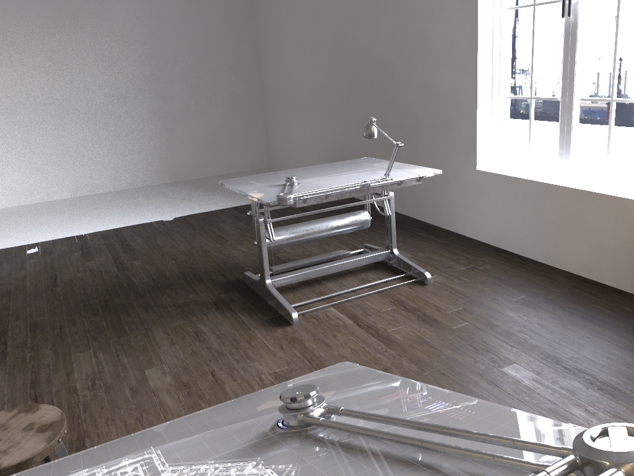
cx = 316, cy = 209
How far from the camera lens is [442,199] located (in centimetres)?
493

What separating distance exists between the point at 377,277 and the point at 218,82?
4.98 metres

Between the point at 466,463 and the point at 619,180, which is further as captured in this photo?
the point at 619,180

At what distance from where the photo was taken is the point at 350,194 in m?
3.33

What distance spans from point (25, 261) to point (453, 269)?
144 inches

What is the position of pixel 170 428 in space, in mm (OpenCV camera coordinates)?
(-375, 562, 1406)

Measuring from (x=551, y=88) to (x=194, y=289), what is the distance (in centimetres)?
642

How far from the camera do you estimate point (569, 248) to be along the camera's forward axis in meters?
3.81

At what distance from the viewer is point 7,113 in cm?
680

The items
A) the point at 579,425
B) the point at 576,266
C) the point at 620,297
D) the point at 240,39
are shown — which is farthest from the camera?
the point at 240,39

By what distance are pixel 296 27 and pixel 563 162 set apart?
4.10 m

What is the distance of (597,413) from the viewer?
7.72 ft

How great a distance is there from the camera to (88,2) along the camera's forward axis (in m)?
6.97

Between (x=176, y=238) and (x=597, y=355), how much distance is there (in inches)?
146

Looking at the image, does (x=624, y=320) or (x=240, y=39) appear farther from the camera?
(x=240, y=39)

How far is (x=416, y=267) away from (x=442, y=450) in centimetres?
300

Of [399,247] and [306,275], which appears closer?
[306,275]

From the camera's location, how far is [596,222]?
3.59 metres

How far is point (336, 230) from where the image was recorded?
4.06 meters

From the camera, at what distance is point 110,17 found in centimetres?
713

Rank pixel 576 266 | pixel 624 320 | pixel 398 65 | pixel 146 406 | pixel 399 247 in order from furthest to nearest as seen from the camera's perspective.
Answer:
pixel 398 65, pixel 399 247, pixel 576 266, pixel 624 320, pixel 146 406

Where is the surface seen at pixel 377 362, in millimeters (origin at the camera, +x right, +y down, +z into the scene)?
(314, 799, 2856)

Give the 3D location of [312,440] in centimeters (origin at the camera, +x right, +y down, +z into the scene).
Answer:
(-1, 47, 112)
